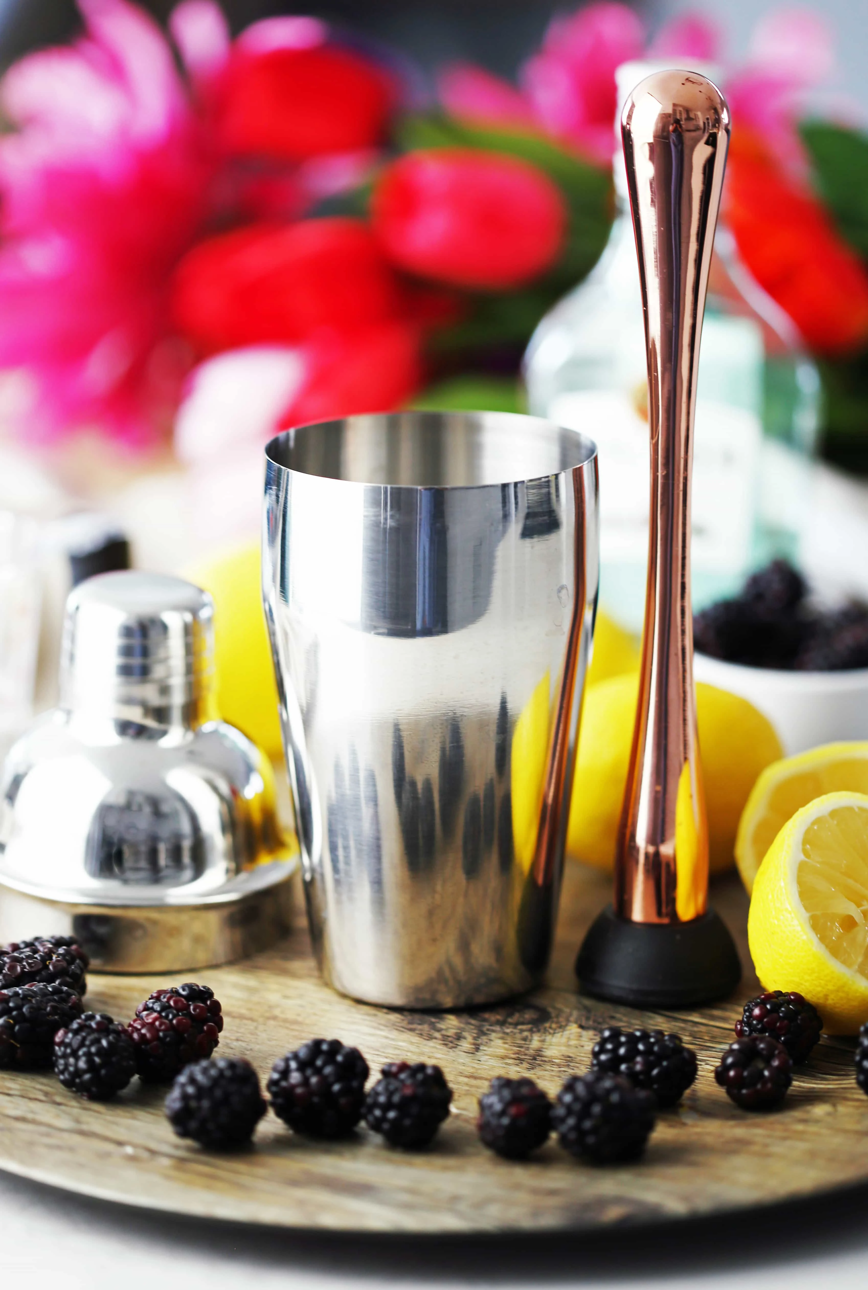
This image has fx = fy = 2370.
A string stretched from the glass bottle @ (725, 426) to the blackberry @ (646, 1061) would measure 31 centimeters.
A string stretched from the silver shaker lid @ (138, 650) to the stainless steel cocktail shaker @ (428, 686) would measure 9 centimeters.
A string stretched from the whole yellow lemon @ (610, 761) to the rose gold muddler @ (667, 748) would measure 7 centimeters.
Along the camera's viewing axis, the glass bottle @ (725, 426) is 80 centimeters out.
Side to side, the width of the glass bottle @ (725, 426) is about 10 centimeters.
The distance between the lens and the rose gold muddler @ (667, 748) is 58 centimeters.
